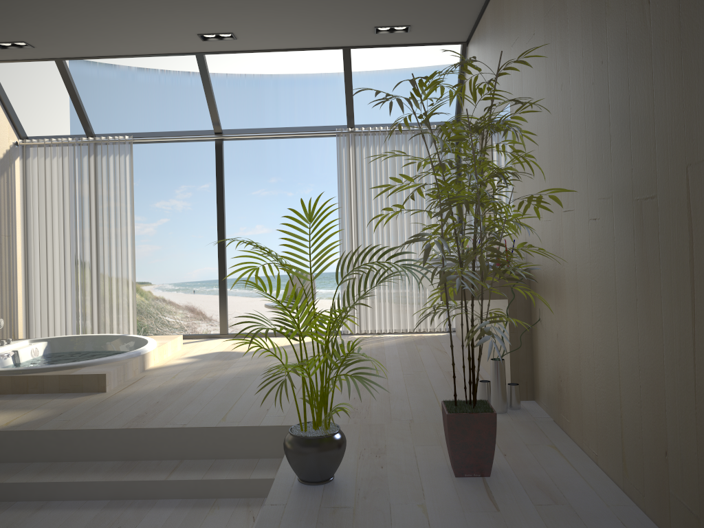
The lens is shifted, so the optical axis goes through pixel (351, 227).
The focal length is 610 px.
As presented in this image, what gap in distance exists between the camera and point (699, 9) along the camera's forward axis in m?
1.68

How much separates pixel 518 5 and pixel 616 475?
2.66m

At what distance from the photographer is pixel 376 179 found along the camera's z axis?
6.11 meters

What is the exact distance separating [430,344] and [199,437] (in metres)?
2.75

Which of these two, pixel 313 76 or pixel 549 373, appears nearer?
pixel 549 373

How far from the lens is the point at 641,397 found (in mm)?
2122

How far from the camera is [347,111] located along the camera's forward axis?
6104 millimetres

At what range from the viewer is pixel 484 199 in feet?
8.23

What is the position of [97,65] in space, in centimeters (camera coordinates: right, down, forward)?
(-629, -400, 1503)

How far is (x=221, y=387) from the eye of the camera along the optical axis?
414 cm

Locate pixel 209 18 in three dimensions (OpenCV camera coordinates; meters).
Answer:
(-1.12, -1.65, 4.80)

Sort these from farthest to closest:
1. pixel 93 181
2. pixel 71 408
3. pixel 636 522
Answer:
pixel 93 181 > pixel 71 408 > pixel 636 522

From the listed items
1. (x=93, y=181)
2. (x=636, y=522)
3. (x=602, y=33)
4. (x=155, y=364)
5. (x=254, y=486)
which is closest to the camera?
(x=636, y=522)

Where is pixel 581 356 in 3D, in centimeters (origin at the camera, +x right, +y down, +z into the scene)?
(103, 58, 274)

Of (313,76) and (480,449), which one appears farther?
(313,76)

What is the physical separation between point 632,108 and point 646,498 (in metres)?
1.35

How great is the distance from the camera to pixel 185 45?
543cm

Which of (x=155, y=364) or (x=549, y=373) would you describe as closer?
(x=549, y=373)

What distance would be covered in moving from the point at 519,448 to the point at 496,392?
57 cm

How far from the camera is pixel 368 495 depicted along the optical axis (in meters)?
2.33

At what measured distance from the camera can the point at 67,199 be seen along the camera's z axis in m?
6.26

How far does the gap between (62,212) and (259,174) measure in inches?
408

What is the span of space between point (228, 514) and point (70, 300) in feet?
13.8
